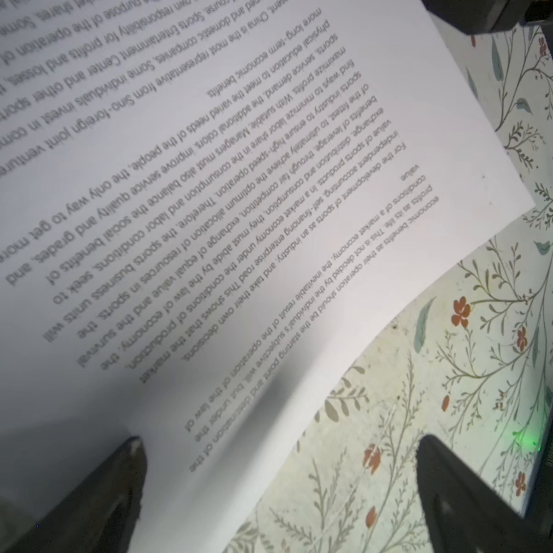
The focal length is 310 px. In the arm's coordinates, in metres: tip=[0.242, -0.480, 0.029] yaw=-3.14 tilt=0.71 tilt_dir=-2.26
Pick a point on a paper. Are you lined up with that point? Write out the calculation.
Paper: pixel (173, 239)
Going straight down, the gripper lands at: (243, 426)
Offset right in the picture ≈ -0.027 m
Offset up in the picture ≈ 0.063 m
Picture right, in the arm's axes = (cos(yaw), sin(yaw)) = (cos(-3.14), sin(-3.14)) = (-1.000, -0.002)
Picture up, in the arm's axes = (-sin(yaw), cos(yaw)) = (0.002, -1.000)
Move = offset right × picture right + offset up × picture up = -0.027 × (-1.000, -0.002) + 0.063 × (0.002, -1.000) = (0.027, -0.063) m
Target = tip + move = (0.242, -0.480) + (0.027, -0.063) = (0.269, -0.543) m
Length of the move = √(0.027² + (-0.063)²) = 0.069 m
Lined up (within 0.02 m)? 0.069 ≥ 0.02, so no
